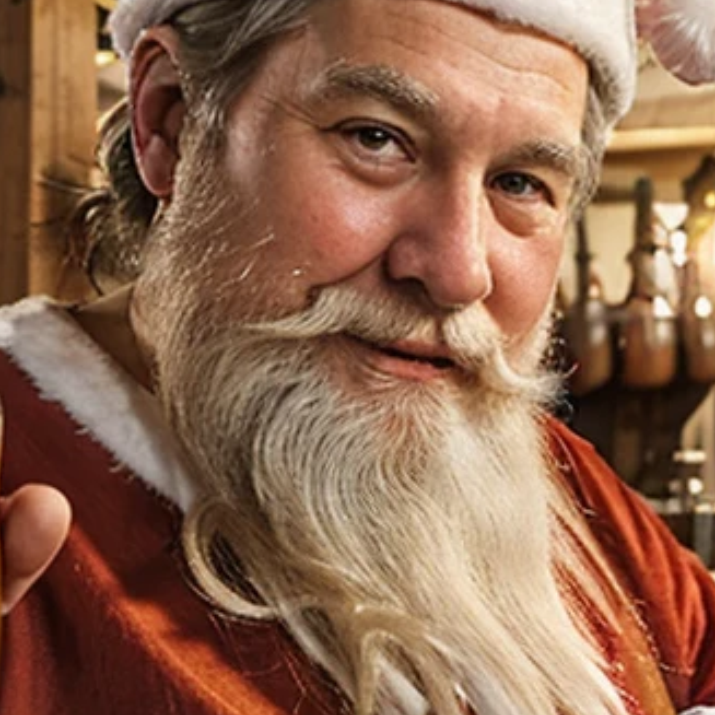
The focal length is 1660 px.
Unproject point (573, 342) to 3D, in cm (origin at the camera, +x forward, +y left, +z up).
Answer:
(535, -70, 5)

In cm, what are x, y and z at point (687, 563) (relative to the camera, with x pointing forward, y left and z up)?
(153, -30, -19)

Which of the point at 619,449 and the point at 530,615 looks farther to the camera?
the point at 619,449

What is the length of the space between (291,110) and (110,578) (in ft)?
1.26

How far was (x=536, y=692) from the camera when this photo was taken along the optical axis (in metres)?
1.14

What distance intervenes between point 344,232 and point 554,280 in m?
0.19

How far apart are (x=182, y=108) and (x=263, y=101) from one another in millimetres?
154

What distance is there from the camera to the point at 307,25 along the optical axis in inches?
50.8

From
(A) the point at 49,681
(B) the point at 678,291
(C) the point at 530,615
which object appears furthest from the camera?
(B) the point at 678,291

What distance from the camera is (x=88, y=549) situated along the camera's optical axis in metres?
1.10

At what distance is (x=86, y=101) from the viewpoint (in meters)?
4.04

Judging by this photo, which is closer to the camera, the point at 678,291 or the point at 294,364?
the point at 294,364

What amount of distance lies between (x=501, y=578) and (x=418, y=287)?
9.1 inches

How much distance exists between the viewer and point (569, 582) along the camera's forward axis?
136cm

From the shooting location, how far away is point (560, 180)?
128 centimetres

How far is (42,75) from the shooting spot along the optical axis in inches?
152

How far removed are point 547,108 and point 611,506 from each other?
16.0 inches

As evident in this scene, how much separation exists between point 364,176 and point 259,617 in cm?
33

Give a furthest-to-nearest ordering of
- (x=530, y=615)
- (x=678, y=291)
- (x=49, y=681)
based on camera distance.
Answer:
(x=678, y=291), (x=530, y=615), (x=49, y=681)

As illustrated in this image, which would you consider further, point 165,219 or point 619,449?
point 619,449

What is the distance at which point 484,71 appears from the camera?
4.11 feet

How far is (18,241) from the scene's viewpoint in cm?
387

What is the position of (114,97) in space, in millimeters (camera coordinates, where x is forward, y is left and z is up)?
(4924, 718, 769)
